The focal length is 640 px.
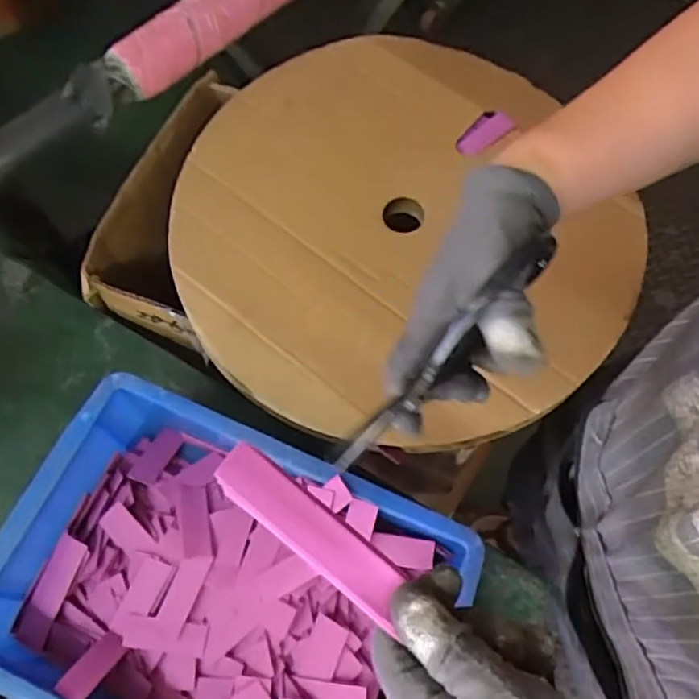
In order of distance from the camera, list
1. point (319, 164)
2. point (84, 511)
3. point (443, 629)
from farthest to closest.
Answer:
point (319, 164) → point (84, 511) → point (443, 629)

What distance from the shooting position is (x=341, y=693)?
0.41 meters

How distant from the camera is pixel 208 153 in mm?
551

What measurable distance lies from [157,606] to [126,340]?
0.762 feet

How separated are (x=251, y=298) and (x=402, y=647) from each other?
0.30 m

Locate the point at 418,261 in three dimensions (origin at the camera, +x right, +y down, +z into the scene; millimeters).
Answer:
(58, -74, 535)

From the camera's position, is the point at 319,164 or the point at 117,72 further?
the point at 319,164

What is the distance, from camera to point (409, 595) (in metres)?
0.28

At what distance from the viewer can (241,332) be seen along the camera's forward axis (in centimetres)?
50.1

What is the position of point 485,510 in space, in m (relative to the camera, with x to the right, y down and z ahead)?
(0.259, 0.304, 1.206)

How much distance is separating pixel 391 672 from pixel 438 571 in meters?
0.05

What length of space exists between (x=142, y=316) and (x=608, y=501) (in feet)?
1.33

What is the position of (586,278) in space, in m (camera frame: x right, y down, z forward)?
(0.187, -0.056, 0.503)

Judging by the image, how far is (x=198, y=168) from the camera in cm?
54.9

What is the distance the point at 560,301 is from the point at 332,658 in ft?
1.02

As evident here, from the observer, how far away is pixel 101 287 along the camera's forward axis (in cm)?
55.5

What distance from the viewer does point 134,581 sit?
0.45 metres

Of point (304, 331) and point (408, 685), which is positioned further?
point (304, 331)

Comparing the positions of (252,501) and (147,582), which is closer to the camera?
(252,501)

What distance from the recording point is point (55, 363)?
1.810ft

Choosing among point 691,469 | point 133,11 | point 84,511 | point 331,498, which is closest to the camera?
point 691,469

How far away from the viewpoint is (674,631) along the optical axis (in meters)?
0.32

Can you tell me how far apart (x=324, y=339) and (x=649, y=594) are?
274 mm
